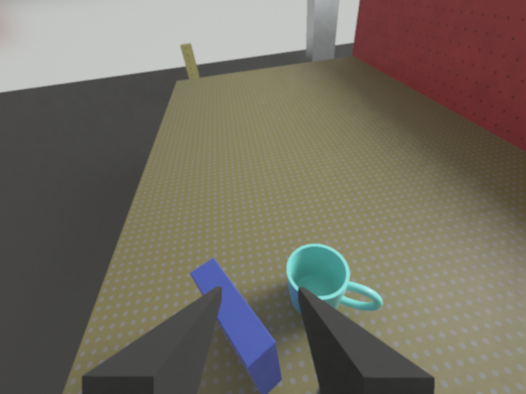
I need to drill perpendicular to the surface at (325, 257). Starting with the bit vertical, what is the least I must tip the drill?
88 degrees
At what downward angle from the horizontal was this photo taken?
43 degrees
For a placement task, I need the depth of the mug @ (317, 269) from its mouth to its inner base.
7 centimetres
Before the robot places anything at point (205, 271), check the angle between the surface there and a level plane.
0 degrees
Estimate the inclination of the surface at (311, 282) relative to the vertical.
90 degrees
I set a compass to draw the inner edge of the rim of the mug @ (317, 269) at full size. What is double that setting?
7 centimetres
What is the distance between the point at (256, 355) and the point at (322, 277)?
20 centimetres
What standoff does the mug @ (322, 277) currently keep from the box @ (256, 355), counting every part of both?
6 centimetres
